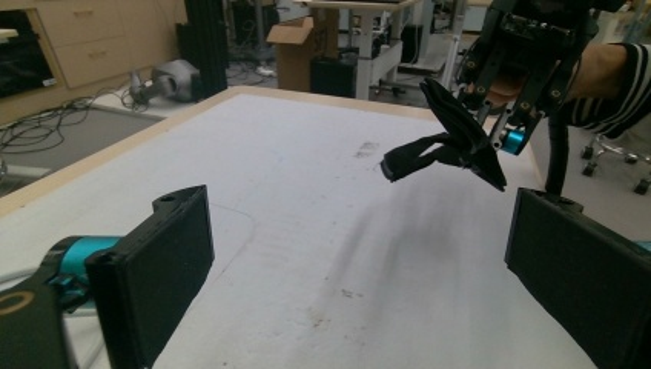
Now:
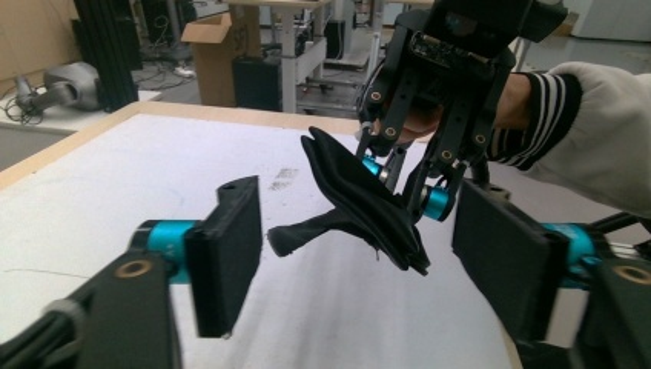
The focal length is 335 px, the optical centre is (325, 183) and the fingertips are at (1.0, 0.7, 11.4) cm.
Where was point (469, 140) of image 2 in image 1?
[545, 95]
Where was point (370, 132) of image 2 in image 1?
[466, 91]
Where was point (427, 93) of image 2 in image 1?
[514, 61]
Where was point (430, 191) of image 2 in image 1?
[509, 132]
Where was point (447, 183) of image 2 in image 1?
[525, 128]
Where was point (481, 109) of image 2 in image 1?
[559, 71]
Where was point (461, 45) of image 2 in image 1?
[545, 20]
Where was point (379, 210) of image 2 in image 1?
[473, 123]
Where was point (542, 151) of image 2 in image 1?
[634, 118]
